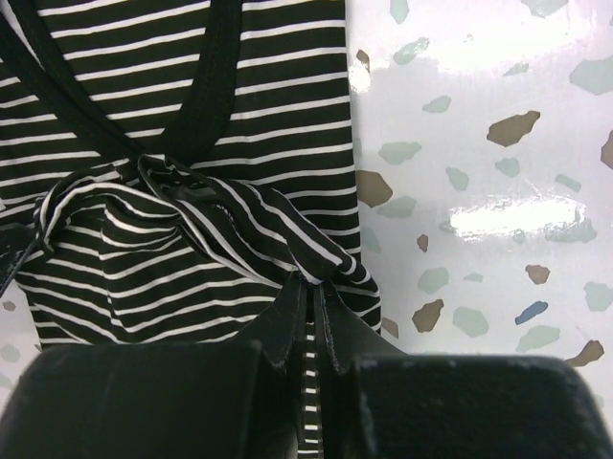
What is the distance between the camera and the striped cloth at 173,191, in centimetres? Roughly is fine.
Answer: 17
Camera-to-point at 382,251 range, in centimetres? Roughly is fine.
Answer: 18
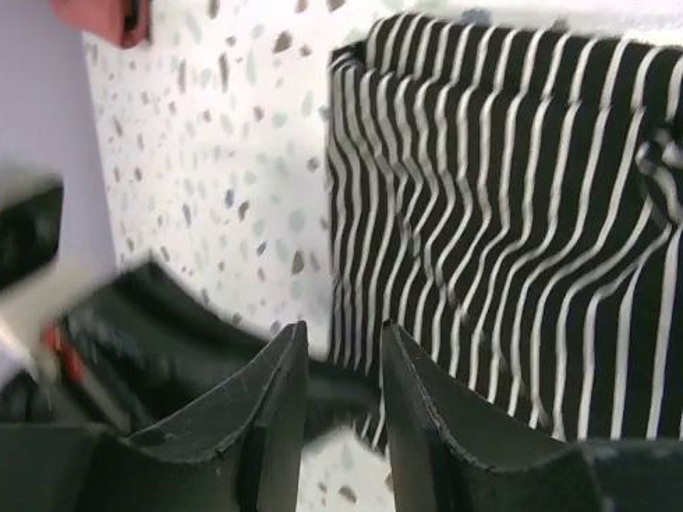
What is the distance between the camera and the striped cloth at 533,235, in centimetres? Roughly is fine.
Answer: 20
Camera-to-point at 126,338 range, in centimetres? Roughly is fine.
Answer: 21
